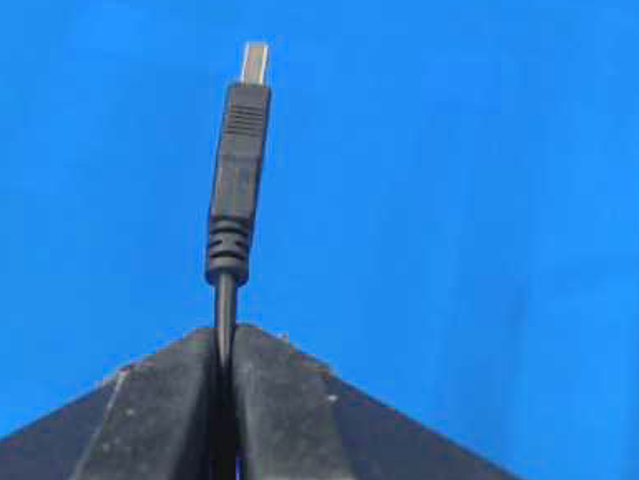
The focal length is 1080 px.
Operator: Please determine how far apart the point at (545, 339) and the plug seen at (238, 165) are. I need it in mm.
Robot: 123 millimeters
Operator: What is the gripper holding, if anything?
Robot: A black cable
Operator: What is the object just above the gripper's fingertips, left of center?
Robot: A small USB-type connector
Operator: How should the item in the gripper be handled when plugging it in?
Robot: Hold it by the firm plug body and line up the metal tip before pushing gently.
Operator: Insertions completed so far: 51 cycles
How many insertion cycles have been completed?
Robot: 51 cycles
